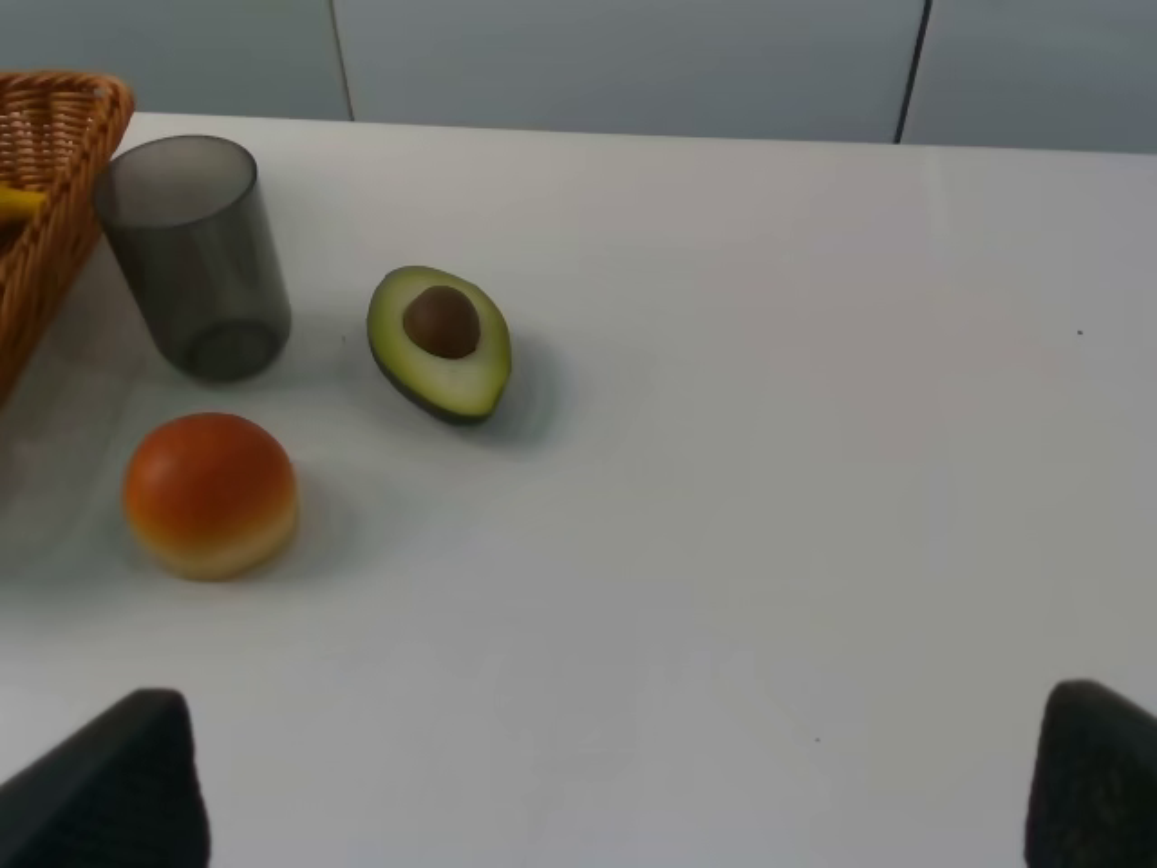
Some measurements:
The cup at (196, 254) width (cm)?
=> 4.9 cm
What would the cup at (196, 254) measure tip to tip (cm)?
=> 8.7 cm
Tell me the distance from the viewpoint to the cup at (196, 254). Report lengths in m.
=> 0.360 m
